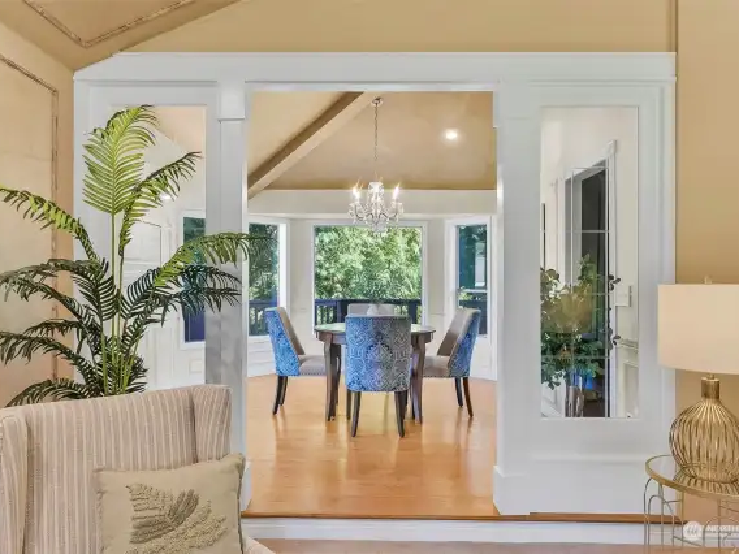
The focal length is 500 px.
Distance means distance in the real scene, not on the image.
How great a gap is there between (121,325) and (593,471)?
104 inches

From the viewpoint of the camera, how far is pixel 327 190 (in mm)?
6146

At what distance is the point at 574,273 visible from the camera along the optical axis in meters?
2.76

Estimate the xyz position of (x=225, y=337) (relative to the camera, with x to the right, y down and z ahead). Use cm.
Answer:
(-78, 33, 269)

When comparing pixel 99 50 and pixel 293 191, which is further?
pixel 293 191

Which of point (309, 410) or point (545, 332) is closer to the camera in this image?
point (545, 332)

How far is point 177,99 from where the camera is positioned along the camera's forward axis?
268 centimetres

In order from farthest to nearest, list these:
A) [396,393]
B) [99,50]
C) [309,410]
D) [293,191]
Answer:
[293,191] > [309,410] > [396,393] > [99,50]

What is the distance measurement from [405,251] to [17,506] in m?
5.66

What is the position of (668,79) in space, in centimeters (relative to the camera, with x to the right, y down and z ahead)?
(155, -102, 259)

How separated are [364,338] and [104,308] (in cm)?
196

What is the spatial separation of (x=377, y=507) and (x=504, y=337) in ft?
3.71

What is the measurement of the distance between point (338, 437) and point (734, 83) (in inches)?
129

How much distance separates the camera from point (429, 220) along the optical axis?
659 centimetres

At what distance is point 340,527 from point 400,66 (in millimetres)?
2443

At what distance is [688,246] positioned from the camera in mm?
2575

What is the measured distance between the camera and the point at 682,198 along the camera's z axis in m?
2.58

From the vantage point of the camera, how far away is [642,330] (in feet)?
8.72

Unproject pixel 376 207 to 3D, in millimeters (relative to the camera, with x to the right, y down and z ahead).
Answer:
(70, -693, 4943)

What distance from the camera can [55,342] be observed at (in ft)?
6.61

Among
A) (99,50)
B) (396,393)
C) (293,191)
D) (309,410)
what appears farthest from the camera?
(293,191)

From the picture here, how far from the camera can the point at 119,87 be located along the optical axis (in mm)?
2656

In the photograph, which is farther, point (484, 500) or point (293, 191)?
point (293, 191)
